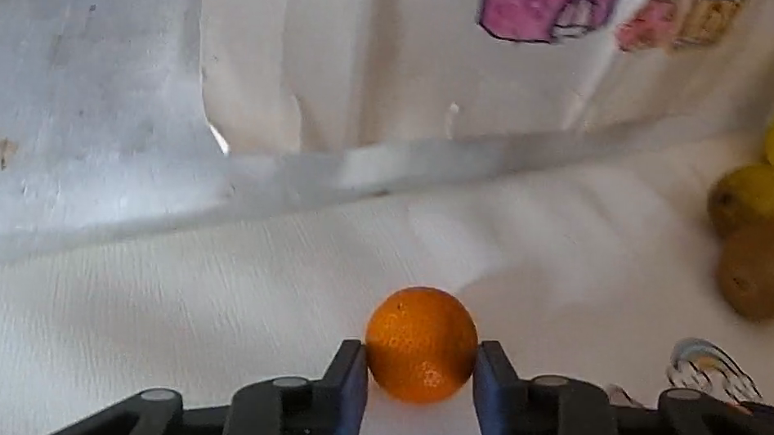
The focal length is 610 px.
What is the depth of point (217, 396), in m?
0.15
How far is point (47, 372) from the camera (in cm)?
13.3
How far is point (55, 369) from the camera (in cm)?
13.5
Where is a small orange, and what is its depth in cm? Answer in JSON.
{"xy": [422, 357], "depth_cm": 14.5}
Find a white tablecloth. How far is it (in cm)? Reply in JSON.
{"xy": [87, 338], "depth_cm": 14.6}
